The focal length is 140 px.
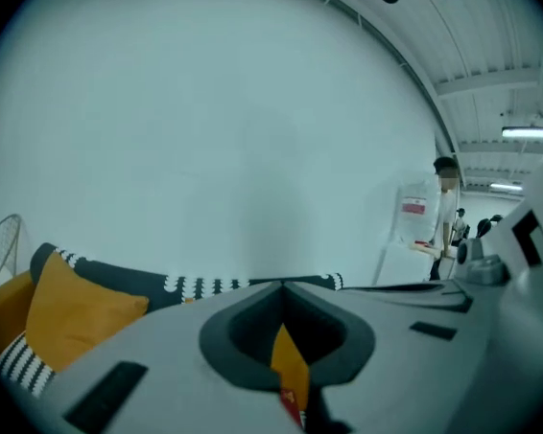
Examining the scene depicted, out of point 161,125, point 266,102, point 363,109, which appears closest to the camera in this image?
point 161,125

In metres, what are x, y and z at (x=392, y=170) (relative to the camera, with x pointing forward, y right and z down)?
(0.711, 0.763, -0.296)

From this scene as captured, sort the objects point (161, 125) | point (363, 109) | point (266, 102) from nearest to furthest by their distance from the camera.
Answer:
1. point (161, 125)
2. point (266, 102)
3. point (363, 109)

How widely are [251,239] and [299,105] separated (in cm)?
57.4

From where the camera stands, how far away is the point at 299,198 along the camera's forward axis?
55.9 centimetres

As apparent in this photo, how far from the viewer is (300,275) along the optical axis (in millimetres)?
604

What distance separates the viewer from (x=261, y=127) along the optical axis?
47.3cm

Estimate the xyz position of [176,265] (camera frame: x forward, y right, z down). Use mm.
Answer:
(453, -335, 172)

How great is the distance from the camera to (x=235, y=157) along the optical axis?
1.534ft

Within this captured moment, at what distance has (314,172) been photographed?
0.560 metres

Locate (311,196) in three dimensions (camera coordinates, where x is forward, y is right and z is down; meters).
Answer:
(0.573, 0.162, -0.083)

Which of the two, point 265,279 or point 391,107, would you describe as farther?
point 391,107

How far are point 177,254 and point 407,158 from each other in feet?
4.781

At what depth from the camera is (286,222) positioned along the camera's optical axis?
21.93 inches

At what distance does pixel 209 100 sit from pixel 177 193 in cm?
33.9

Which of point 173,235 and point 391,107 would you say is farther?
point 391,107

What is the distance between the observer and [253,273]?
54.1 cm

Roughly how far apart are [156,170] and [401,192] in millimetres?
1233

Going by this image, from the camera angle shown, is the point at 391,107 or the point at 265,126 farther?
the point at 391,107

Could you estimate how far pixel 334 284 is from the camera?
2.002ft

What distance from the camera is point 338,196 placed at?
0.611 metres

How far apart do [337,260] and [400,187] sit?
649 millimetres

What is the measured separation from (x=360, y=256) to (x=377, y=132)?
73.5cm
